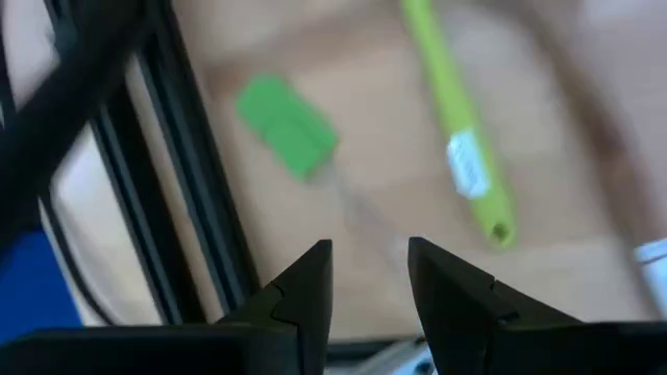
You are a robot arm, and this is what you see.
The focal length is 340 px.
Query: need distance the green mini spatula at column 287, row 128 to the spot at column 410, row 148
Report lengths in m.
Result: approximately 0.075m
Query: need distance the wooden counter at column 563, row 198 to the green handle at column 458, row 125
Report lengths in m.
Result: approximately 0.062m
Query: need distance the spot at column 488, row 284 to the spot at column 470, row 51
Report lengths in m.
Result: approximately 0.132m
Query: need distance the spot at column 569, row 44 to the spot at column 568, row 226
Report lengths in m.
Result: approximately 0.086m
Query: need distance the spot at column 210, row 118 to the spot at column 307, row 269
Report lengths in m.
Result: approximately 0.177m
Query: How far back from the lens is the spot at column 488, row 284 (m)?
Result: approximately 0.072m
